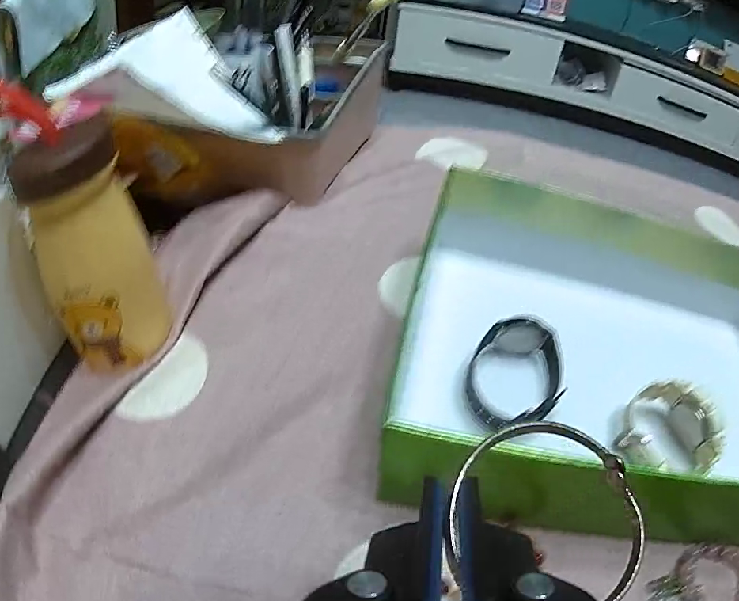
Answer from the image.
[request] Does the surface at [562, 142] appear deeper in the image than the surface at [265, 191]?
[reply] yes
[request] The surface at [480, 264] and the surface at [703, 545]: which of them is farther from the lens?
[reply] surface at [480, 264]
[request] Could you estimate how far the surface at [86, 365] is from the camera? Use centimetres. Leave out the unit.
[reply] 27.7
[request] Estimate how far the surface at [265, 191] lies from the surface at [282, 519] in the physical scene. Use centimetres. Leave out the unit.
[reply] 25.8
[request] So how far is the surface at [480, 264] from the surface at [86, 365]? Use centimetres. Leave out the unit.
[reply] 28.7
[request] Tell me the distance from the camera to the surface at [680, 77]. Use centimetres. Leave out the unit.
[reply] 146.2
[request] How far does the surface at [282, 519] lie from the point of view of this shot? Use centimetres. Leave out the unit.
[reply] 21.7
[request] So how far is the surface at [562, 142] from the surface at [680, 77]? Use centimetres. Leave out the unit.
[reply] 58.7
